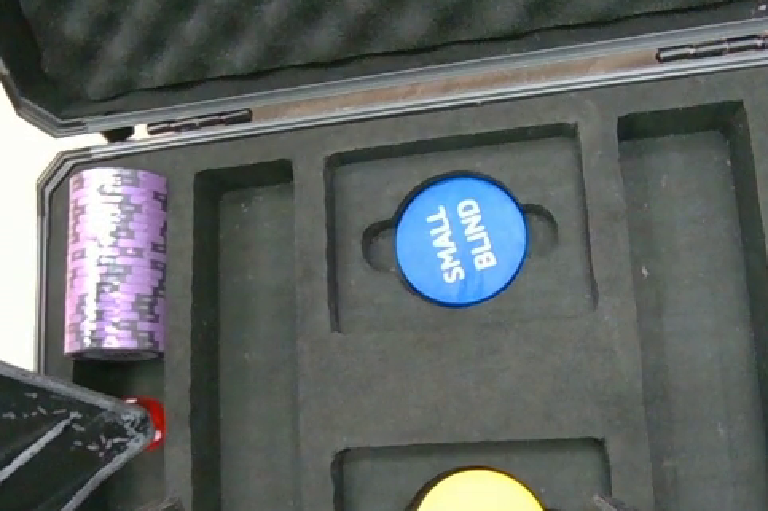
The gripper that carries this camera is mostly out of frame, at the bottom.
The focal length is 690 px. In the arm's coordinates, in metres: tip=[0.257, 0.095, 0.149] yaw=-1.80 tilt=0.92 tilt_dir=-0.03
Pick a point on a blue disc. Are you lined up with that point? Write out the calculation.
Blue disc: pixel (459, 228)
Where the gripper would land, going straight down: (456, 487)
Gap right in the image ~ 0.004 m
Gap up in the image ~ 0.094 m
Image right, in the arm's axes = (cos(yaw), sin(yaw)) = (cos(-1.80), sin(-1.80)) = (-0.227, -0.974)
Image up, in the arm's axes = (-sin(yaw), cos(yaw)) = (0.974, -0.227)
Move = gap right * image right + gap up * image up = 0.004 * (-0.227, -0.974) + 0.094 * (0.974, -0.227) = (0.091, -0.025) m
New position = tip + move = (0.257, 0.095) + (0.091, -0.025) = (0.348, 0.070) m
Distance to move = sqrt(0.091**2 + (-0.025)**2) = 0.094 m
Lined up (within 0.02 m)? 0.094 >= 0.02, so no
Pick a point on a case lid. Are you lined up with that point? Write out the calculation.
Case lid: pixel (131, 35)
Where the gripper would land, going straight down: (456, 487)
Gap right in the image ~ -0.117 m
Gap up in the image ~ 0.170 m
Image right, in the arm's axes = (cos(yaw), sin(yaw)) = (cos(-1.80), sin(-1.80)) = (-0.227, -0.974)
Image up, in the arm's axes = (-sin(yaw), cos(yaw)) = (0.974, -0.227)
Move = gap right * image right + gap up * image up = -0.117 * (-0.227, -0.974) + 0.170 * (0.974, -0.227) = (0.192, 0.075) m
New position = tip + move = (0.257, 0.095) + (0.192, 0.075) = (0.449, 0.170) m
Distance to move = sqrt(0.192**2 + 0.075**2) = 0.206 m
Lined up (within 0.02 m)? 0.206 >= 0.02, so no
